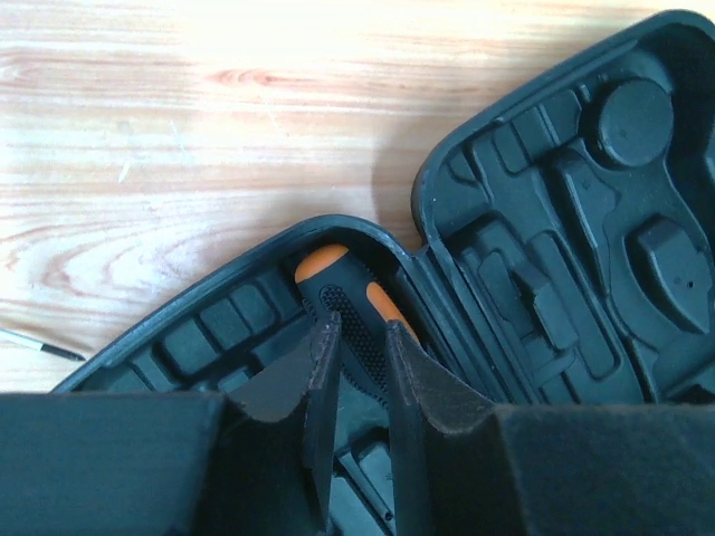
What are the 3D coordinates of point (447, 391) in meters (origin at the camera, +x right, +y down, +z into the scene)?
(0.016, 0.023, 0.084)

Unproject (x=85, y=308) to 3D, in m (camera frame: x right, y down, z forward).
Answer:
(-0.105, 0.014, 0.163)

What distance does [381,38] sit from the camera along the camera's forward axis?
0.552 ft

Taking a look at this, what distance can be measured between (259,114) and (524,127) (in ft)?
0.347

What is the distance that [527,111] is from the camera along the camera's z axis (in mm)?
175

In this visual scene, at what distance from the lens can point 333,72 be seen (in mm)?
167

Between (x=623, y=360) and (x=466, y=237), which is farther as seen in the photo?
(x=623, y=360)

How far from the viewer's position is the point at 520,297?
0.180 meters

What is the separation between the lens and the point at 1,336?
0.520ft

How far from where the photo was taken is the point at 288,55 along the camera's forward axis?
0.534 feet

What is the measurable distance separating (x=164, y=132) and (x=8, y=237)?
0.219 feet

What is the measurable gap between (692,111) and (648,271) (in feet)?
0.228

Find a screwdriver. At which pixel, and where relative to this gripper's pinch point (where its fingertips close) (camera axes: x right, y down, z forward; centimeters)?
(341, 293), offset (-0.7, -1.1, 0.1)

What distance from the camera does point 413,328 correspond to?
0.537 feet

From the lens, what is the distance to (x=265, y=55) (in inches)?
6.35

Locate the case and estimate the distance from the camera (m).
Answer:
[581,223], 0.184 m

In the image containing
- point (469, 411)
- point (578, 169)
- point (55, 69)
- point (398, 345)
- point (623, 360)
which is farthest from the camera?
point (623, 360)

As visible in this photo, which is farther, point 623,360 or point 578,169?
point 623,360

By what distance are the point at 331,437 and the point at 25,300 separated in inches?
5.02
